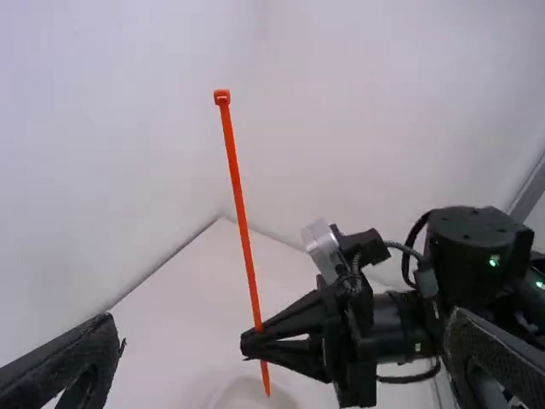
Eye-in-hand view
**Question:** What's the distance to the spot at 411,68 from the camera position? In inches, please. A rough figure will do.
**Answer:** 33

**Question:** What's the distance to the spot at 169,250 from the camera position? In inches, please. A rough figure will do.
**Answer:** 33

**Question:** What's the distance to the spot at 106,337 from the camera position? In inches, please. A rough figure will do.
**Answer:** 3

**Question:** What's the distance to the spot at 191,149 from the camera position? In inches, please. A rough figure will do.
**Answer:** 30

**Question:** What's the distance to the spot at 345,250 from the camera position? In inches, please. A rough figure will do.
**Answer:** 10

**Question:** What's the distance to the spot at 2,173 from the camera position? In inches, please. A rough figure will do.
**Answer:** 14

